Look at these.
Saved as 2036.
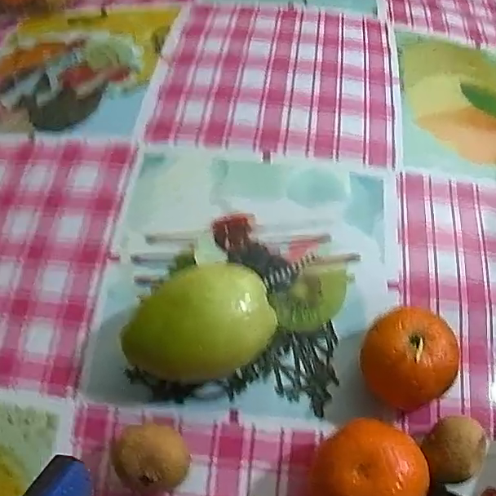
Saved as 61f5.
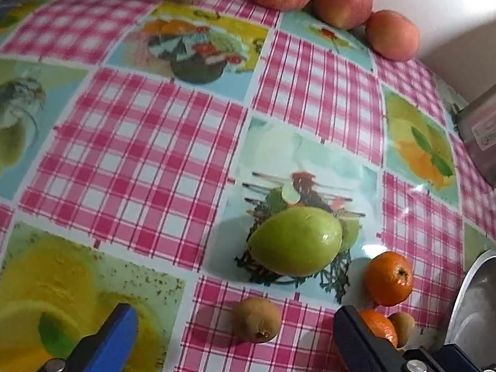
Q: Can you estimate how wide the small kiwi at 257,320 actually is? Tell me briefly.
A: The width of the small kiwi at 257,320 is 0.027 m.
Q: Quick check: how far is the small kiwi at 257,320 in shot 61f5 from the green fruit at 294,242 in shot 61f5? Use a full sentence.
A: The small kiwi at 257,320 in shot 61f5 and the green fruit at 294,242 in shot 61f5 are 0.045 m apart.
